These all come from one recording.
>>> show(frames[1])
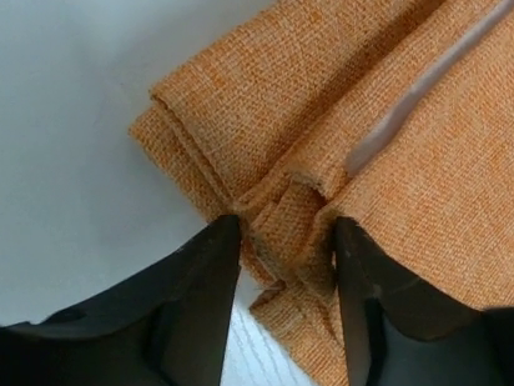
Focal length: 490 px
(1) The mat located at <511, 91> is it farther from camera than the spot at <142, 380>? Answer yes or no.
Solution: Yes.
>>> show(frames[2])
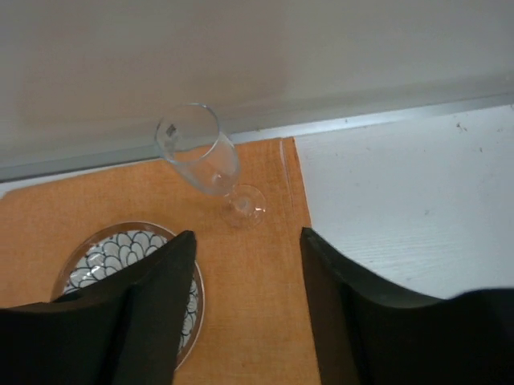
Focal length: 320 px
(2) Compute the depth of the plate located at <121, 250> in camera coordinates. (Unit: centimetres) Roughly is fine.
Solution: 43 cm.
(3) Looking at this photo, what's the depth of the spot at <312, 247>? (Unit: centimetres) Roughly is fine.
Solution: 12 cm.
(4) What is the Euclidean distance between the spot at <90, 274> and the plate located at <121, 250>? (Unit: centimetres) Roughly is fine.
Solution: 5 cm.
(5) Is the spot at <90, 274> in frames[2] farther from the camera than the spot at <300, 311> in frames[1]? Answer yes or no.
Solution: Yes.
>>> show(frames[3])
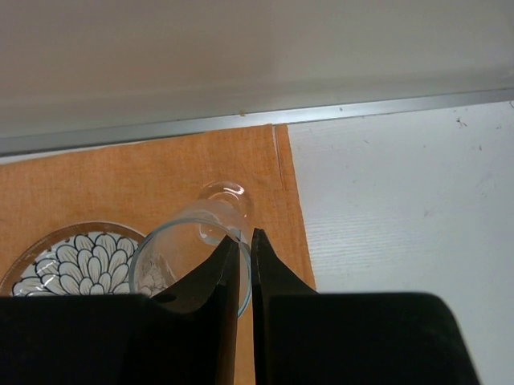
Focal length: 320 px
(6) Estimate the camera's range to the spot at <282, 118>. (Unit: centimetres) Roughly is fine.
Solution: 43 cm.
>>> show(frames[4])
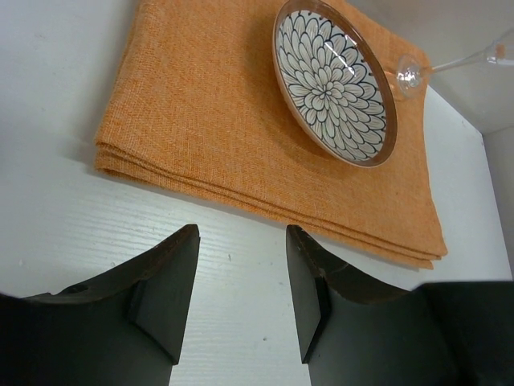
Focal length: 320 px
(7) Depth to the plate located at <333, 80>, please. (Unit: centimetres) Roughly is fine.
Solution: 39 cm.
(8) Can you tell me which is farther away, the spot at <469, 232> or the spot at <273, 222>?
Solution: The spot at <469, 232>.
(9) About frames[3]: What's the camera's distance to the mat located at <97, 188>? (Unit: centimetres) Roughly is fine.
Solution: 38 cm.
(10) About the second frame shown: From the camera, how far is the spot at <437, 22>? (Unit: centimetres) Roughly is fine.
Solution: 31 cm.
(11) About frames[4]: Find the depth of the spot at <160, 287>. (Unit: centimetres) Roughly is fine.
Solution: 9 cm.
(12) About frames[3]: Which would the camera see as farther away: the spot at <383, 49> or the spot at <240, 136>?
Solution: The spot at <240, 136>.
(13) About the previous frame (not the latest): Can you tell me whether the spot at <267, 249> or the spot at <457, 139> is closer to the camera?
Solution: The spot at <267, 249>.
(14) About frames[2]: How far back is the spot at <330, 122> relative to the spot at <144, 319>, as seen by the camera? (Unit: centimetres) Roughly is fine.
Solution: 39 cm.
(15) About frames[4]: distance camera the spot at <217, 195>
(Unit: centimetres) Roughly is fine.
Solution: 25 cm.
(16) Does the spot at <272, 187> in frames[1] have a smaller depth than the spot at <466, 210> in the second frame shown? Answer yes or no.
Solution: Yes.
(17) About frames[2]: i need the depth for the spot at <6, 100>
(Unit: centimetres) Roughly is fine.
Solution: 36 cm.
